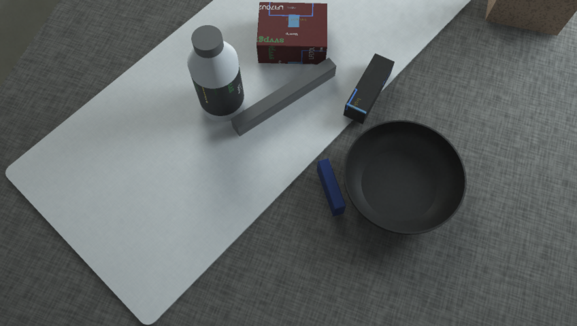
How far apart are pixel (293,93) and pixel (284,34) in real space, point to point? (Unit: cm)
7.4

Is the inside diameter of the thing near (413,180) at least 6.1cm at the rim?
Yes.

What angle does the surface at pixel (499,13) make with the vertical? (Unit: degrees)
0

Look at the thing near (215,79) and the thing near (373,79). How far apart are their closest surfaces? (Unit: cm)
11.8

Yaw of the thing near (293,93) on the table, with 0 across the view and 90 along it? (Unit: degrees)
36

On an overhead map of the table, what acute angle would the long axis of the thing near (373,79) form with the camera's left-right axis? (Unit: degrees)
61

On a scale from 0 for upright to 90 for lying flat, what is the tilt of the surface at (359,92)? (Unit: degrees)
90

